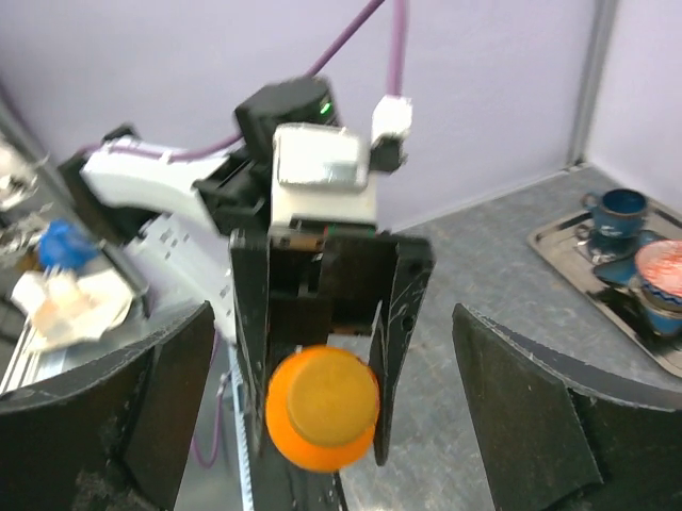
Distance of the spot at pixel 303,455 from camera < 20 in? Yes
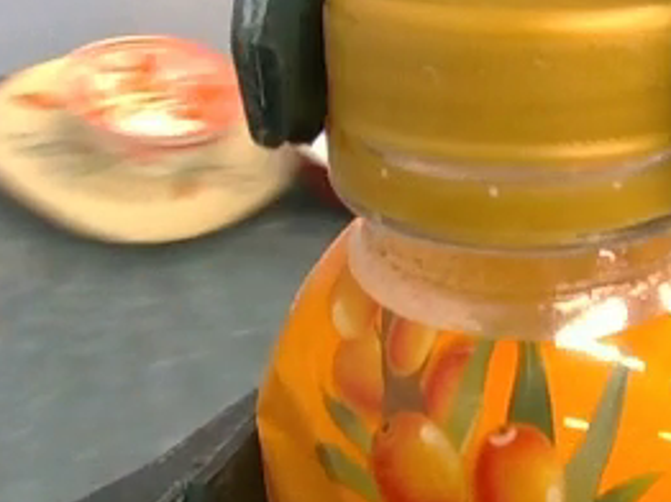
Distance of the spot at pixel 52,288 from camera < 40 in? Yes
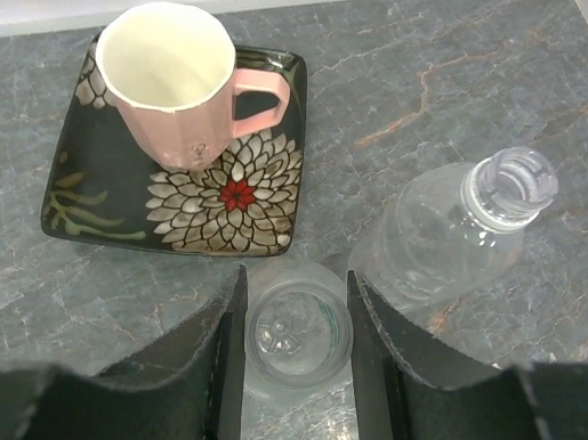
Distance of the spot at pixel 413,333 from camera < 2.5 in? No
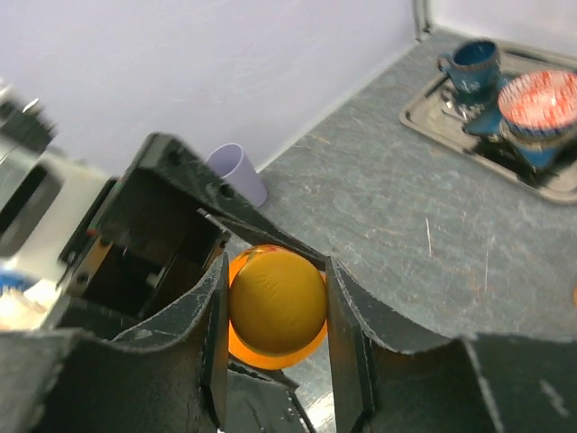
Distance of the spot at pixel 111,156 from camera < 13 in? No
